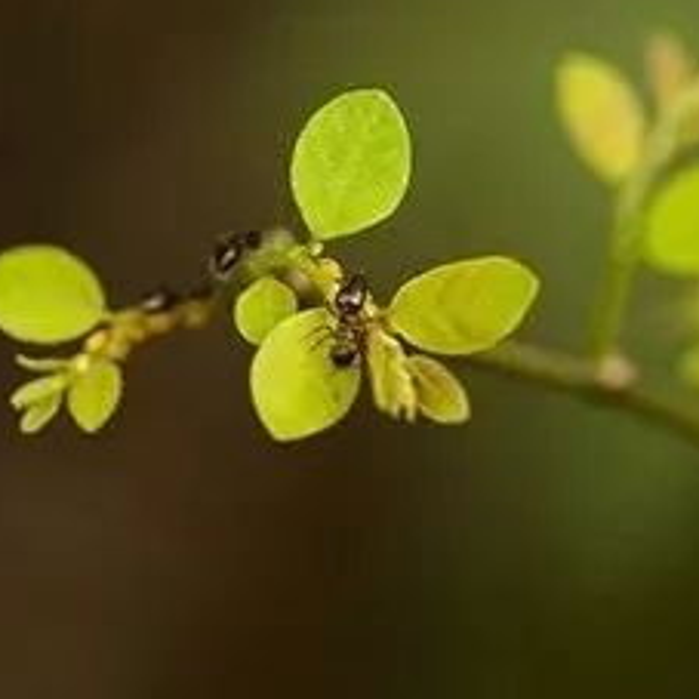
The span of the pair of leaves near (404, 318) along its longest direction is 1.9 cm.
